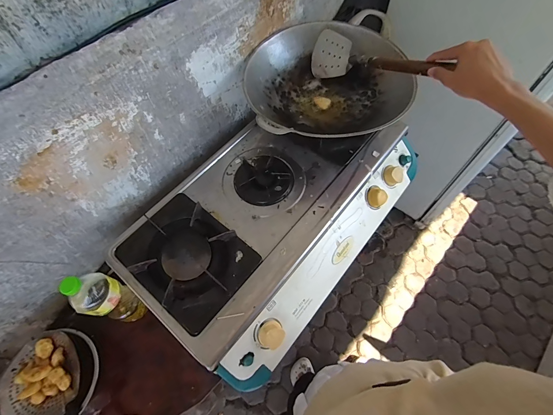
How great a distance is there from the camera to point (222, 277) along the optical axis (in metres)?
0.56

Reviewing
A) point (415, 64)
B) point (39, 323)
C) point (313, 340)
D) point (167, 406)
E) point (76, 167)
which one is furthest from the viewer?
point (313, 340)

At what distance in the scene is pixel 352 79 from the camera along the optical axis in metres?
0.74

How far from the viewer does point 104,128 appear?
1.753ft

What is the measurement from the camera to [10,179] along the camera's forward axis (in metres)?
0.47

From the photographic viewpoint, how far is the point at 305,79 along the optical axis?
2.476ft

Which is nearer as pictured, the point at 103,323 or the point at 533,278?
the point at 103,323

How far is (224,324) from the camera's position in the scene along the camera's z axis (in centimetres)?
52.8

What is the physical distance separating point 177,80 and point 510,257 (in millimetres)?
1729

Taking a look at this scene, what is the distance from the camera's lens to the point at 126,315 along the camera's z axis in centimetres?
65.8

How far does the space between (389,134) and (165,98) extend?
533 mm

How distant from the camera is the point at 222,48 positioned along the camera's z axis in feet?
2.06

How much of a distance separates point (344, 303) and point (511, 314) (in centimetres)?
77.8

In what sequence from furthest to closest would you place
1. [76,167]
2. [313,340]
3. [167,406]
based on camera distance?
[313,340]
[167,406]
[76,167]

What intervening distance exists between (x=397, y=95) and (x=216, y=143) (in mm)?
475

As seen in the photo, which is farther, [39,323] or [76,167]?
[39,323]

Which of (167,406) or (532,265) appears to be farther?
(532,265)

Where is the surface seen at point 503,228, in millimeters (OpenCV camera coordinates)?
(1221, 110, 1546)

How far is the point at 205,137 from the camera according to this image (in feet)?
2.46

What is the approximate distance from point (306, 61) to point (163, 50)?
1.215ft

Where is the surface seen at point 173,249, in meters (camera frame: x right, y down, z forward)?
(-0.211, 0.087, 0.592)

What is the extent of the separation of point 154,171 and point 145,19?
31.0 centimetres

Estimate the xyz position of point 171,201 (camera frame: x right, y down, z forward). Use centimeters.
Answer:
(-23.9, -1.3, 65.9)
